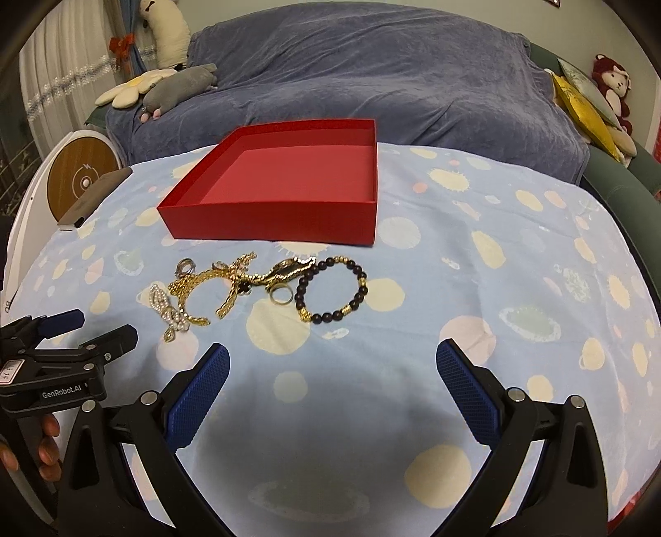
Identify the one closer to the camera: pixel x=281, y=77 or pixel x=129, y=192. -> pixel x=129, y=192
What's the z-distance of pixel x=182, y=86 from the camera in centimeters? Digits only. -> 85.0
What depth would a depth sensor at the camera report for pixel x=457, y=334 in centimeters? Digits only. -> 17.8
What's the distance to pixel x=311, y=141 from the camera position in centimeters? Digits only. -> 39.3
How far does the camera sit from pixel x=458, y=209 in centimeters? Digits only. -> 26.2
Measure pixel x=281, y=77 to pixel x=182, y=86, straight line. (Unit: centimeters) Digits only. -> 50.3
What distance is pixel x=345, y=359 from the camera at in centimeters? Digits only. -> 17.3
